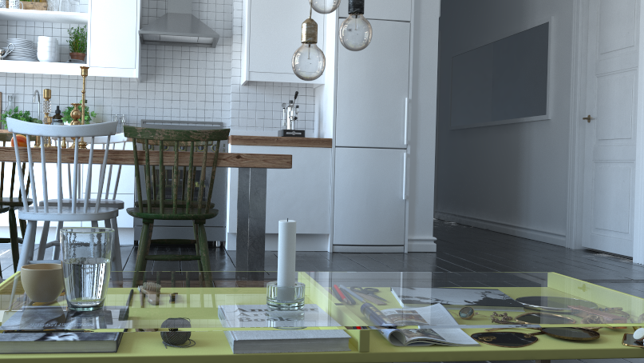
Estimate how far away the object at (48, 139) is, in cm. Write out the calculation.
Opposite edges: (48, 116), (48, 147)
True size ≈ 15.1 cm
Size in the image = 147 - 116 = 31 px
Focal length ≈ 700 px
Distance = focal length × true size / size in the image = 700 × 15.1 / 31 = 341.0 cm
